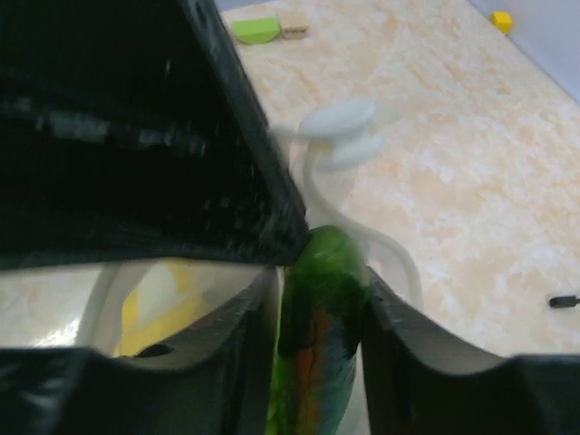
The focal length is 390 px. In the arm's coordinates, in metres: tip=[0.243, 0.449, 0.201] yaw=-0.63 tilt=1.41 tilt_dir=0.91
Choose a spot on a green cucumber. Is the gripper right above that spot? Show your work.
Green cucumber: at (320, 290)
Going straight down, the gripper lands at: (279, 367)
Gap right in the image ≈ -0.006 m (measured parallel to the ground, though from here the point appears right of the landing spot)
Gap up in the image ≈ -0.024 m (measured parallel to the ground, though from here the point appears above the landing spot)
Image right, in the arm's axes = (cos(yaw), sin(yaw)) = (cos(-0.63), sin(-0.63)) = (0.808, -0.589)
Image up, in the arm's axes = (-sin(yaw), cos(yaw)) = (0.589, 0.808)
Move = gap right × image right + gap up × image up = -0.006 × (0.808, -0.589) + (-0.024) × (0.589, 0.808) = (-0.019, -0.016) m
Target = tip + move = (0.243, 0.449) + (-0.019, -0.016) = (0.224, 0.433) m
Distance to move = √((-0.019)² + (-0.016)²) = 0.025 m
Lined up (within 0.02 m)? 0.025 ≥ 0.02, so no
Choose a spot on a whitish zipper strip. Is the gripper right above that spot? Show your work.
Whitish zipper strip: at (410, 260)
Going straight down, the gripper lands at: (279, 367)
Gap right in the image ≈ 0.116 m
Gap up in the image ≈ 0.098 m
Image right, in the arm's axes = (cos(yaw), sin(yaw)) = (cos(-0.63), sin(-0.63)) = (0.808, -0.589)
Image up, in the arm's axes = (-sin(yaw), cos(yaw)) = (0.589, 0.808)
Move = gap right × image right + gap up × image up = 0.116 × (0.808, -0.589) + 0.098 × (0.589, 0.808) = (0.151, 0.011) m
Target = tip + move = (0.243, 0.449) + (0.151, 0.011) = (0.394, 0.460) m
Distance to move = √(0.151² + 0.011²) = 0.151 m
Lined up (within 0.02 m)? 0.151 ≥ 0.02, so no
